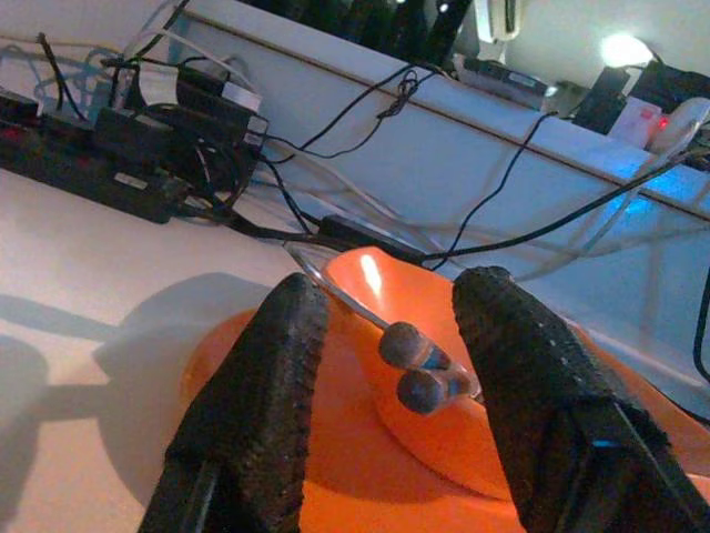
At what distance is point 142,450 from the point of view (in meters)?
0.15

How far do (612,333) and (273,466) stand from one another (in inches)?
21.66

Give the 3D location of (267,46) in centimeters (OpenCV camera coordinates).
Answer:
(-12.2, -30.2, 60.8)

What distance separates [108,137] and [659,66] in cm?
57.7

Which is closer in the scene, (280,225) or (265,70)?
(280,225)

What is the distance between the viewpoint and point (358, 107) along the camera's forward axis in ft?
1.88

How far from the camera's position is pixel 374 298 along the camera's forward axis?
0.894 feet

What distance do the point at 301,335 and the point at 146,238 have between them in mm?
303

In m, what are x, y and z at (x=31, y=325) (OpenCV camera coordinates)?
(-0.140, 0.025, 0.192)

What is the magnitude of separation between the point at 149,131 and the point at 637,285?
518 mm

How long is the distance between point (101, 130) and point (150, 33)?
0.909ft

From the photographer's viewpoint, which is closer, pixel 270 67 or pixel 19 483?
pixel 19 483

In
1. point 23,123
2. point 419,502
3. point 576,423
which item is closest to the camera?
point 576,423

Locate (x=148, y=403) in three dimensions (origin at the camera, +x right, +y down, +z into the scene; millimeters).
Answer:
(-82, 53, 176)

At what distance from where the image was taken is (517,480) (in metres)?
0.07

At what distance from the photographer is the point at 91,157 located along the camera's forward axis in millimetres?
370

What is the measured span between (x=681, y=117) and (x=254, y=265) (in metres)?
0.47

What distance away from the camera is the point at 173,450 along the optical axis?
0.204ft

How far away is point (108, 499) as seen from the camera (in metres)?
0.13

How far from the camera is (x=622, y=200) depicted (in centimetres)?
47.8

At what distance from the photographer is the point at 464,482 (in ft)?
0.61

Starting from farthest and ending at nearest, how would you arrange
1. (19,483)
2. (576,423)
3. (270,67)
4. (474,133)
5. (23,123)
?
(270,67) > (474,133) > (23,123) > (19,483) > (576,423)

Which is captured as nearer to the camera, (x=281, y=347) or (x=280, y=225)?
(x=281, y=347)
